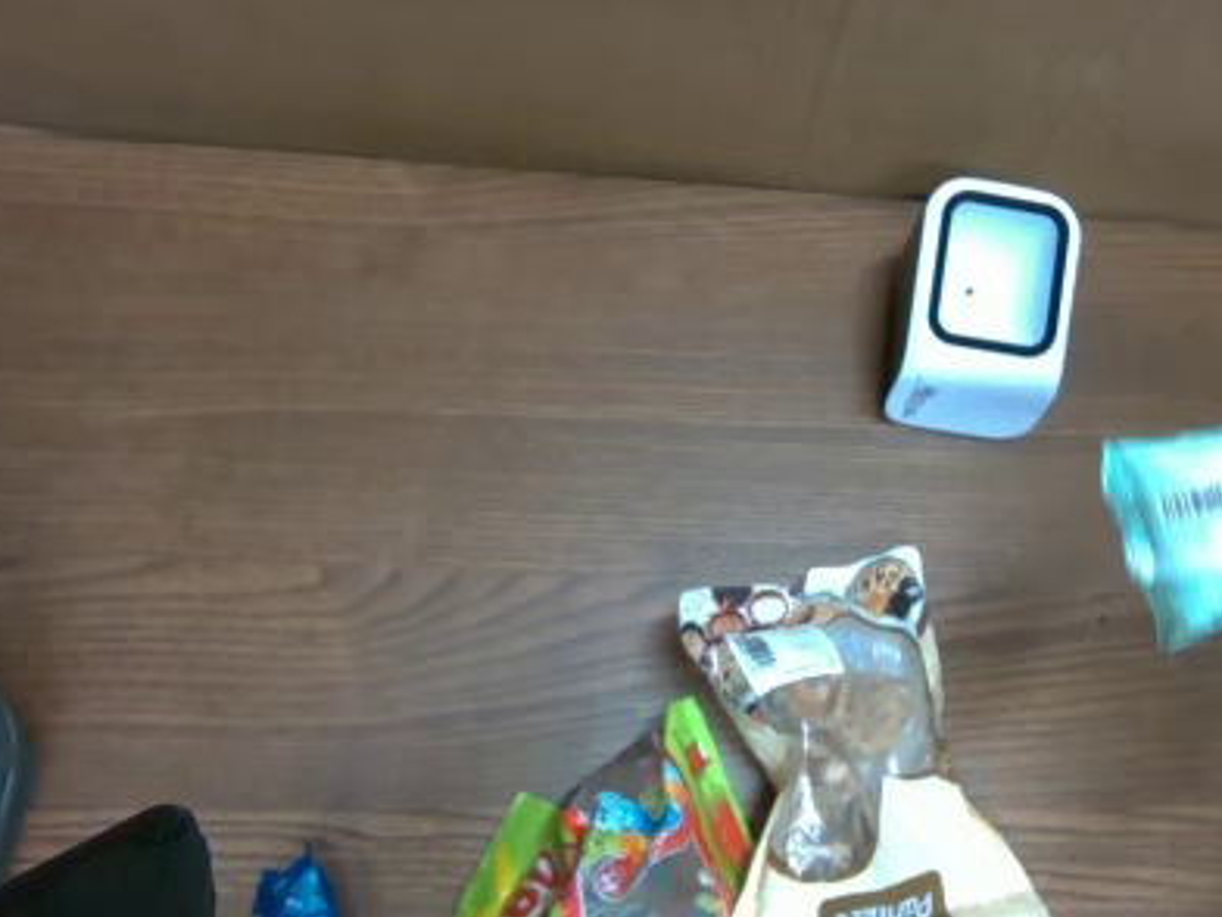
the white barcode scanner located at (986, 300) grip opening: 0.094 m
far object the snack pouch located at (890, 909) vs the white barcode scanner located at (986, 300): The white barcode scanner
the white barcode scanner located at (986, 300) end-to-end length: 0.139 m
